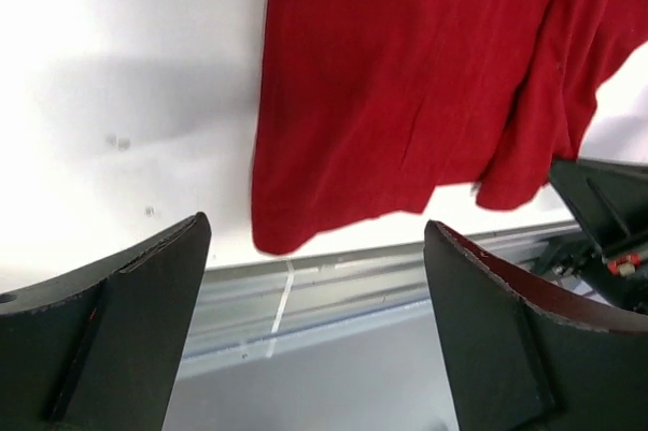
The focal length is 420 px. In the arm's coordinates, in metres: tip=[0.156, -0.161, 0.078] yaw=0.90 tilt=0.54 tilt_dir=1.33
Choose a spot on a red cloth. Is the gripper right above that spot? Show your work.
Red cloth: at (442, 47)
Going straight down, the gripper lands at: (248, 130)
Gap right in the image ≈ 0.102 m
Gap up in the image ≈ 0.027 m
Image right, in the arm's axes = (cos(yaw), sin(yaw)) = (cos(0.90), sin(0.90)) = (0.622, 0.783)
Image up, in the arm's axes = (-sin(yaw), cos(yaw)) = (-0.783, 0.622)
Move = gap right × image right + gap up × image up = 0.102 × (0.622, 0.783) + 0.027 × (-0.783, 0.622) = (0.042, 0.097) m
Target = tip + move = (0.156, -0.161) + (0.042, 0.097) = (0.198, -0.064) m
Distance to move = √(0.042² + 0.097²) = 0.106 m
Lined up (within 0.02 m)? 0.106 ≥ 0.02, so no
